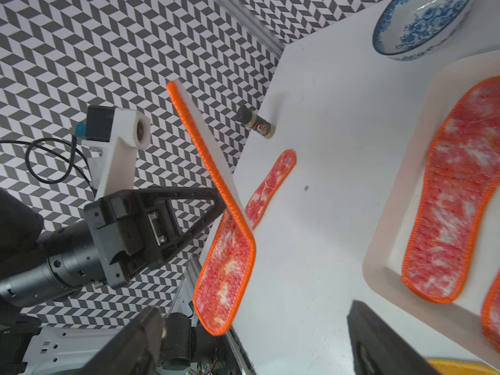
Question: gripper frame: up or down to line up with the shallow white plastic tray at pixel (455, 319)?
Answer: down

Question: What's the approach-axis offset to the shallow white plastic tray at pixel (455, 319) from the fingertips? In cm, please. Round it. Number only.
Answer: 8

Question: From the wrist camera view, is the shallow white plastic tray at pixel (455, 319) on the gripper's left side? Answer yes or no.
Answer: No

